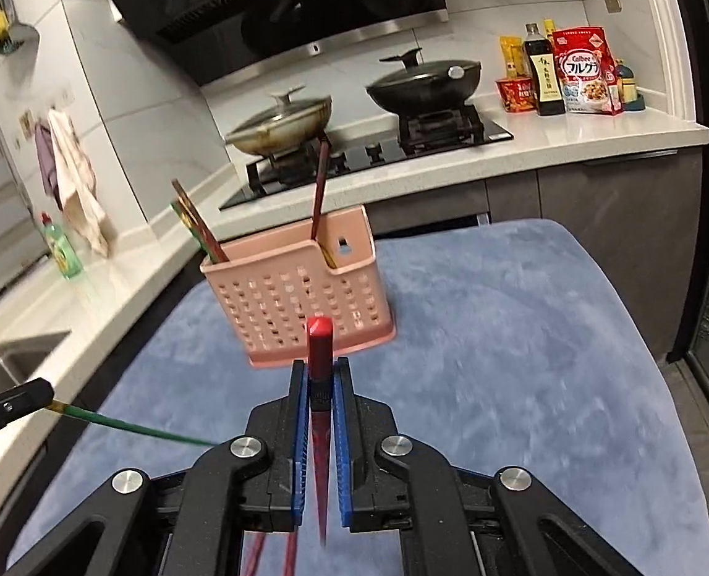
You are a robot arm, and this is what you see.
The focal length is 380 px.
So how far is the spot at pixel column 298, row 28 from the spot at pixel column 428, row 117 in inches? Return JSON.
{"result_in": 20.2}
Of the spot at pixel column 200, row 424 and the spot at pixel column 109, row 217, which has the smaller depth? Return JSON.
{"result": "spot at pixel column 200, row 424"}
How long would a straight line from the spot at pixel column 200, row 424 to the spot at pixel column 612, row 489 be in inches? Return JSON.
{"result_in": 16.2}
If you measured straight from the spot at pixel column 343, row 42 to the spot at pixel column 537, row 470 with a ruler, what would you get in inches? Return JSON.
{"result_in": 48.5}
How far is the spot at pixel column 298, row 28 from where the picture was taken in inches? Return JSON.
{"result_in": 38.9}
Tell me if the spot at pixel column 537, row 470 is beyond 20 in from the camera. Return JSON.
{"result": false}
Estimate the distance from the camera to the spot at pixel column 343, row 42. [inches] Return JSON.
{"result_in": 41.2}
